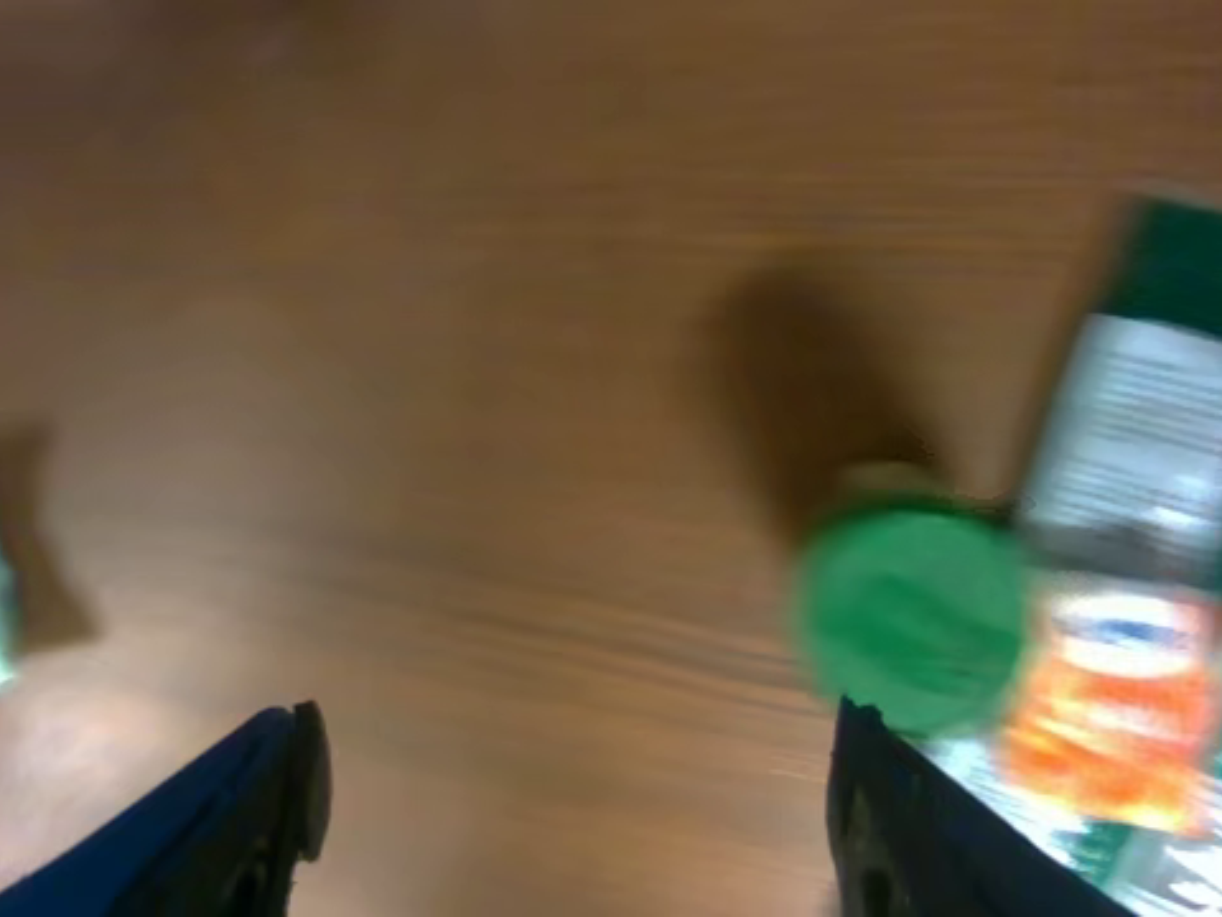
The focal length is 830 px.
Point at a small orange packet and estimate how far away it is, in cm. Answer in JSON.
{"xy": [1108, 729], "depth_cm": 26.8}
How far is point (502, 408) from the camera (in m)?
0.338
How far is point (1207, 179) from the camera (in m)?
0.263
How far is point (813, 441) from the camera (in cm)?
30.8
